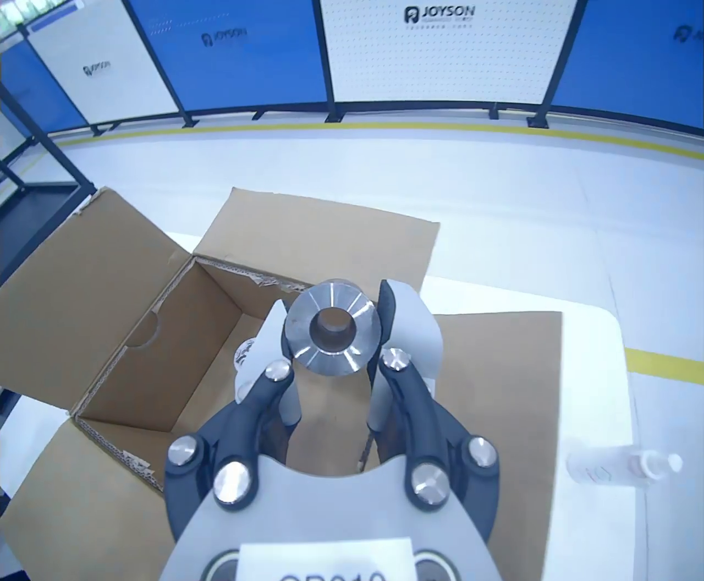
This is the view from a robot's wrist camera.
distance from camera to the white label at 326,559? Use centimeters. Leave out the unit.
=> 5.1
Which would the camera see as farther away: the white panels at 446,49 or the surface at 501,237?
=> white panels at 446,49
